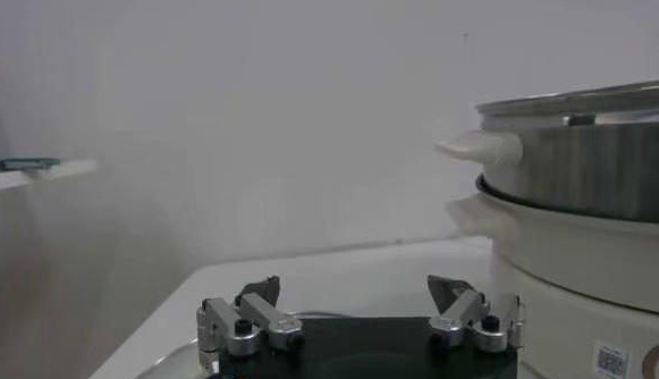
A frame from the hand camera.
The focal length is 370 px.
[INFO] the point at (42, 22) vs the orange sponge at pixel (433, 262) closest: No orange sponge in this image.
[INFO] point-to-point distance the point at (177, 34)–the point at (358, 215): 16 in.
[INFO] steamer wall pixel: (605, 176)
[INFO] distance the point at (149, 277) to the point at (514, 13): 30 in.
